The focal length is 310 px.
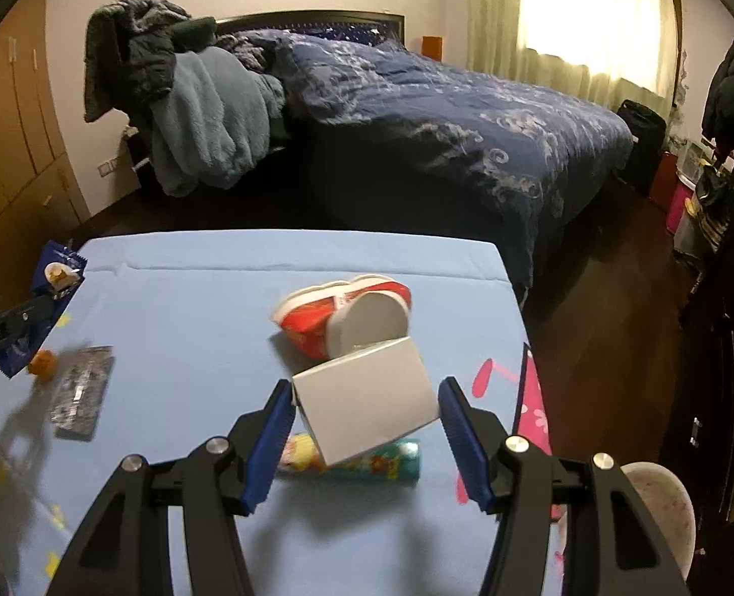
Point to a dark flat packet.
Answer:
[83,394]

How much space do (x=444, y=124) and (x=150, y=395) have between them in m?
0.528

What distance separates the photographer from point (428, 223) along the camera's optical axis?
54.4 cm

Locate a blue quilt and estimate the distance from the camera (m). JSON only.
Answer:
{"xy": [443, 107], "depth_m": 0.487}

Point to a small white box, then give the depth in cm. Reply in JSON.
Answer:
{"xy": [368, 399], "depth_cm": 10.4}

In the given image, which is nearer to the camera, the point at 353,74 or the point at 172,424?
the point at 172,424

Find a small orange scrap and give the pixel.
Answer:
(43,364)

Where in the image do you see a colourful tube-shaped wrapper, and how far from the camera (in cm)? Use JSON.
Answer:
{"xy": [373, 462], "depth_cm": 13.8}

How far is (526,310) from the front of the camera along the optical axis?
0.874 m

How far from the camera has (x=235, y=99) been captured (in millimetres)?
544

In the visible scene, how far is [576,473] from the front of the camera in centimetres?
6.0

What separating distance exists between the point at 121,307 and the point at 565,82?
3226 mm

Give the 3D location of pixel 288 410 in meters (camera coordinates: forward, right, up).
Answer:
(0.101, -0.028, -0.039)

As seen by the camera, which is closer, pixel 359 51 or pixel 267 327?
pixel 267 327

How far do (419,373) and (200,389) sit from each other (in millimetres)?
149

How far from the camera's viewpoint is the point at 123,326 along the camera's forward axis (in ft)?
0.706

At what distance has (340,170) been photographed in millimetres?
661

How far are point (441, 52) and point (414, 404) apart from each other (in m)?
3.294

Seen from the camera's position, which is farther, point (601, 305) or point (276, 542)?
point (601, 305)

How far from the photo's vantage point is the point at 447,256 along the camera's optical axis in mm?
271

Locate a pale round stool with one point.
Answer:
(665, 505)

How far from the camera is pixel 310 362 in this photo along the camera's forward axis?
195 mm

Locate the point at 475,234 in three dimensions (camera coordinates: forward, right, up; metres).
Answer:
(0.471, 0.173, 0.103)
